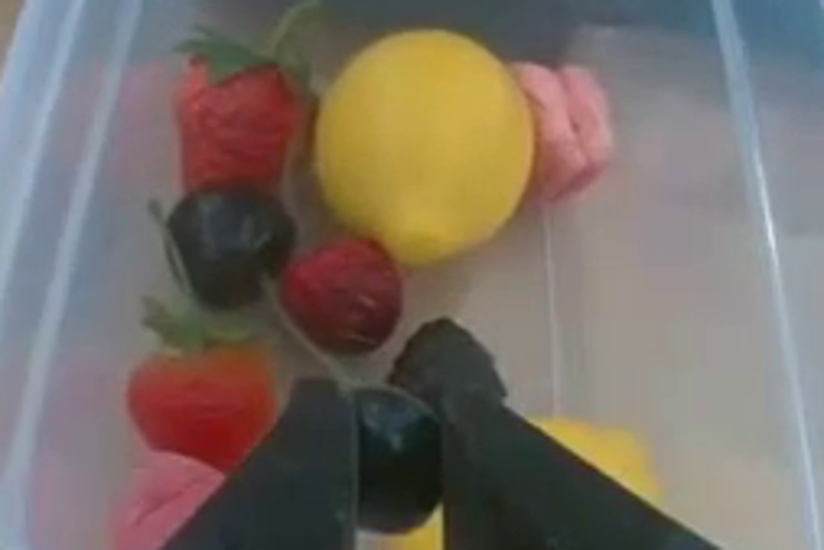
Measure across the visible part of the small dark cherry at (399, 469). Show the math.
Actual size ≈ 1.4 cm
Opposite edges: (395, 390), (403, 533)
Size in the image = √((403 − 395)² + (533 − 390)²) = 143 px
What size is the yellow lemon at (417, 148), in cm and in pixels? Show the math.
Actual size ≈ 4.4 cm
Opposite edges: (314, 148), (535, 148)
Size in the image = 535 − 314 = 221 px
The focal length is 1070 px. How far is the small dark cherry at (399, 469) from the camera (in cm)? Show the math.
Distance = focal length × actual size / size in the image = 1070 × 1.4 / 143 = 10.5 cm
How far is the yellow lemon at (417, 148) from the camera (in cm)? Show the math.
Distance = focal length × actual size / size in the image = 1070 × 4.4 / 221 = 21.3 cm
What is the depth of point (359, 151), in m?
0.20
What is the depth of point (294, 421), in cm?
9.6
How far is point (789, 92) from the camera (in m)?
0.17
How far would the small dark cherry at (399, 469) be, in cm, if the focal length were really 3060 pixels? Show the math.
Distance = focal length × actual size / size in the image = 3060 × 1.4 / 143 = 30.0 cm
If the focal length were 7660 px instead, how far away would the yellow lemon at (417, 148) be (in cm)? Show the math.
Distance = focal length × actual size / size in the image = 7660 × 4.4 / 221 = 152.5 cm
